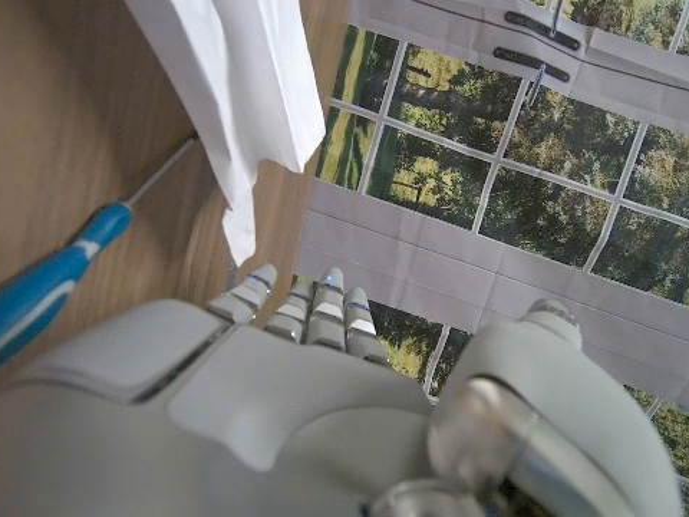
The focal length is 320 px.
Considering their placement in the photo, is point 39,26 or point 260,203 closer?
point 39,26

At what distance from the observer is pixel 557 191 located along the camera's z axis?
0.49m

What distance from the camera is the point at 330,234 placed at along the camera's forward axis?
0.54 m

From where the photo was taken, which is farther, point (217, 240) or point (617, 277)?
point (617, 277)

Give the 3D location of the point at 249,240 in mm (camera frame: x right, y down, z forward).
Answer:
(-51, -9, 182)

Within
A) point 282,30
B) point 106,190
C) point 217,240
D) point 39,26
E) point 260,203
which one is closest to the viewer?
point 39,26

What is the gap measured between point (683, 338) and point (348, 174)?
2.019ft

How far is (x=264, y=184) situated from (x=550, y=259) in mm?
470

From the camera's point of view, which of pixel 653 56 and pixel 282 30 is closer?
pixel 282 30

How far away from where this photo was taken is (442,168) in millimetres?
517

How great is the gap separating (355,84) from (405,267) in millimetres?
287

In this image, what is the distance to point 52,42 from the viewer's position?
109 mm

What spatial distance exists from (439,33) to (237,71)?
45.4 centimetres

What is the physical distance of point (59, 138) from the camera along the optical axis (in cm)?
11.7

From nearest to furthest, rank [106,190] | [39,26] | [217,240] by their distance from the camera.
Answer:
[39,26] < [106,190] < [217,240]

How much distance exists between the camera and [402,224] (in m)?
0.53

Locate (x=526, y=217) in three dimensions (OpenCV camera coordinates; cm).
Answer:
(30.4, -6.3, 50.4)

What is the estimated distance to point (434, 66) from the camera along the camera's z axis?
1.665 feet

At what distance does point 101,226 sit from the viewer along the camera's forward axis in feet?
0.44

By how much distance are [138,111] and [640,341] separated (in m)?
0.71

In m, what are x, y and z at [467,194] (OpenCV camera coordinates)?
(0.206, -0.098, 0.515)

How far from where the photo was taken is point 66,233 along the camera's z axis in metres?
0.13

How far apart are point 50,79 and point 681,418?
2.759ft
